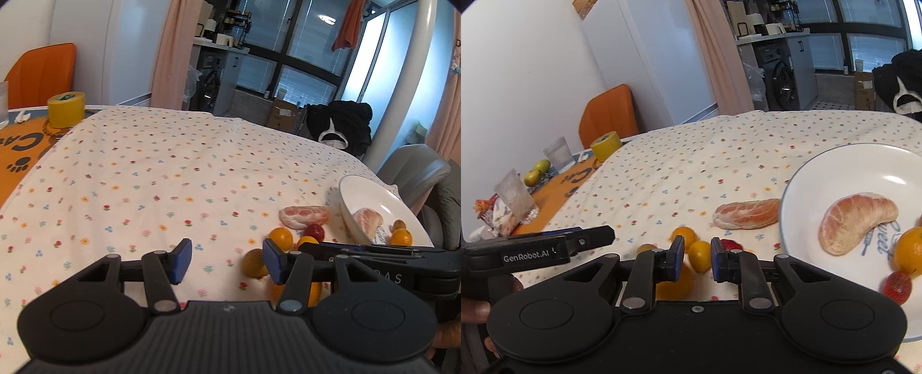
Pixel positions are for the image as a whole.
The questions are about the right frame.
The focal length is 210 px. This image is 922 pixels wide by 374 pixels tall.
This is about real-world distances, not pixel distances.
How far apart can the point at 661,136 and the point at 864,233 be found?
1.520ft

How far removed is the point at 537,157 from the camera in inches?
39.35

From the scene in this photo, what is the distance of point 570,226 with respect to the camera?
0.31 meters

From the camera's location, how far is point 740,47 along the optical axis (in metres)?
1.21

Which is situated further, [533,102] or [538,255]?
[533,102]

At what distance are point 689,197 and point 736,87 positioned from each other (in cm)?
105.8

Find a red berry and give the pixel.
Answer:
[896, 286]

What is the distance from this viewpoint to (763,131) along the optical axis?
1.135 ft

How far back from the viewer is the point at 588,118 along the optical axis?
114.1 cm

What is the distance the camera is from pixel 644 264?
82 mm

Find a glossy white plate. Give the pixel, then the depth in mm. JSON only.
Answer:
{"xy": [836, 167], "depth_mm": 189}

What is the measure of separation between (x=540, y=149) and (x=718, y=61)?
1138 millimetres

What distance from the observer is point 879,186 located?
0.540 ft

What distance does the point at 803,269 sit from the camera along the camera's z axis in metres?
0.08

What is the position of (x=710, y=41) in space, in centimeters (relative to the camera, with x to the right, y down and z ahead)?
(6.7, -79.7, 95.0)

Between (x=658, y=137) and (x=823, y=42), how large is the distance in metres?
2.58

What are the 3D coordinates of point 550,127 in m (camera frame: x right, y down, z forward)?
(-0.873, -0.373, 1.020)

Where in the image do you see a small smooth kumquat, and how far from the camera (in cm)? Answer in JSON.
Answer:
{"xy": [700, 256], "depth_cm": 17.9}

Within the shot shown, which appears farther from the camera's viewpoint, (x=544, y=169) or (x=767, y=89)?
(x=767, y=89)

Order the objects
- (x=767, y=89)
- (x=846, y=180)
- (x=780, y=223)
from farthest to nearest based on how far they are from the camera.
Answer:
(x=767, y=89) → (x=846, y=180) → (x=780, y=223)
